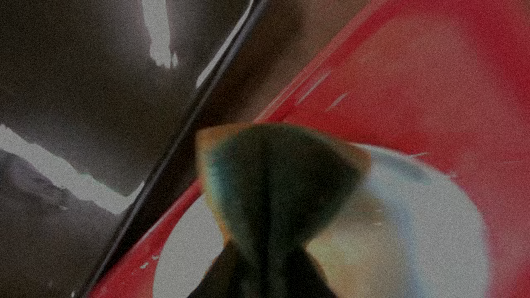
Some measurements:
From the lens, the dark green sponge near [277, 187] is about 7.6 centimeters away.
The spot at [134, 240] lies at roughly 16.1 centimeters from the camera.
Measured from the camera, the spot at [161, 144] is 14.8 centimeters away.
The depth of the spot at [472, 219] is 16.7 centimeters.
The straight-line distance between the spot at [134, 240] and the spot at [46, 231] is 5.1 centimeters.
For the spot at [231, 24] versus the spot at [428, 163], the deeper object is the spot at [428, 163].
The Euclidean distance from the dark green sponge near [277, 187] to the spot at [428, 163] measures 12.3 centimeters.
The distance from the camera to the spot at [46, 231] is 15.7 centimeters.
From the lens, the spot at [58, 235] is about 15.8 centimeters away.
